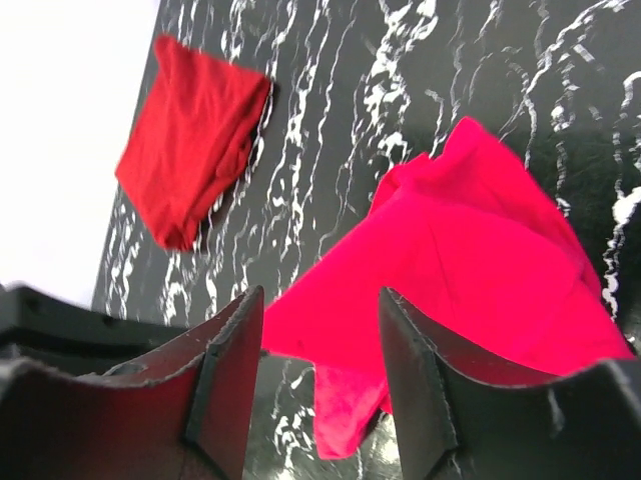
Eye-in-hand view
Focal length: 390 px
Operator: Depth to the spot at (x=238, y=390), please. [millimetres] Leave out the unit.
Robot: 106
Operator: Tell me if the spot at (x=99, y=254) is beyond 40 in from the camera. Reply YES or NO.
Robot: NO.
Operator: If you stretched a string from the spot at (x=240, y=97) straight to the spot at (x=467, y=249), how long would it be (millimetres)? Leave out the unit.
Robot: 353
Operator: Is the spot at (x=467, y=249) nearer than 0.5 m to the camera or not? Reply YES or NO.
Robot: YES.
